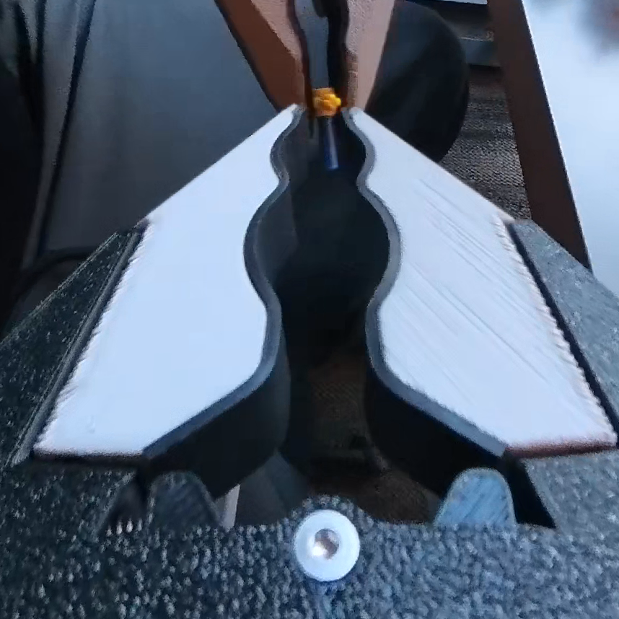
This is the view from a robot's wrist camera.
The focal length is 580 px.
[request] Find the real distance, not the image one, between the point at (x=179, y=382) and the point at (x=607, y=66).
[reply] 215 millimeters.
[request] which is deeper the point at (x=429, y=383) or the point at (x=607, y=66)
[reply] The point at (x=607, y=66).
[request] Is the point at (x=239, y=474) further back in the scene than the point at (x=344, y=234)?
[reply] No.
